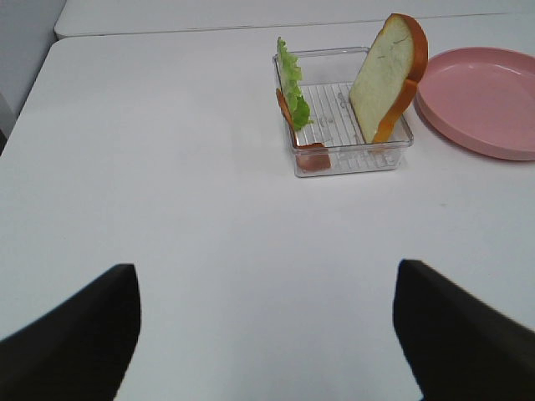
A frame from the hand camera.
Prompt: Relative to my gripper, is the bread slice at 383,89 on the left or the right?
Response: Right.

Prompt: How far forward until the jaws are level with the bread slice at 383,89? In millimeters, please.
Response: Around 373 millimeters.

